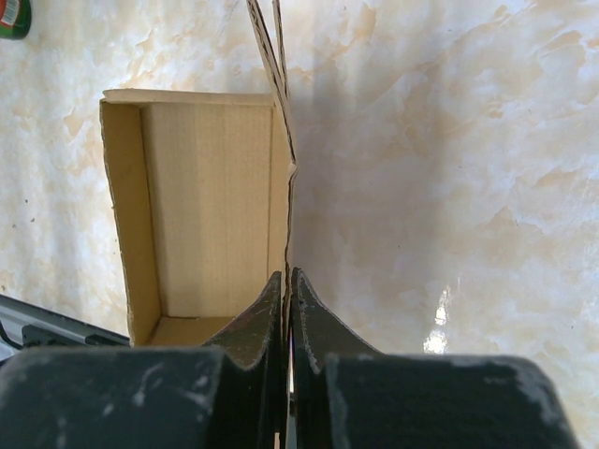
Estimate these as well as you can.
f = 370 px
If you stretched a string from the spot at pixel x=414, y=327 straight to the paper box at x=211, y=207, how long would it be? Reply in plain English.
A straight line from the spot at pixel x=414, y=327 to the paper box at x=211, y=207 would be 6.5 inches long.
Next, the distance between the spot at pixel x=141, y=187 and the spot at pixel x=361, y=266. Reply in plain English.
Straight-line distance, the spot at pixel x=141, y=187 to the spot at pixel x=361, y=266: 6.3 inches.
I'd like to know the distance between the spot at pixel x=571, y=214 and the spot at pixel x=366, y=208. Reply in plain English.
Measured point to point, the spot at pixel x=571, y=214 and the spot at pixel x=366, y=208 are 4.5 inches apart.
The paper box at x=211, y=207 and the spot at pixel x=90, y=277: which one is nearer to the camera? Reply in plain English.
For the paper box at x=211, y=207 versus the spot at pixel x=90, y=277, closer to the camera is the paper box at x=211, y=207.
From the viewpoint of this shot, is the spot at pixel x=571, y=214 under 4 inches away? (Y/N)
N
How far does the spot at pixel x=90, y=277 sit from the spot at pixel x=134, y=275? Reply in plain English.
Straight-line distance, the spot at pixel x=134, y=275 to the spot at pixel x=90, y=277: 9.6 inches.
What depth does the camera see the spot at pixel x=366, y=208 at? Reply in plain English.
The distance between the camera and the spot at pixel x=366, y=208 comes out to 9.9 inches.
Please tell me the depth of the spot at pixel x=134, y=275 as seen from the camera. Reply in plain English.
The distance between the camera and the spot at pixel x=134, y=275 comes out to 9.6 inches.
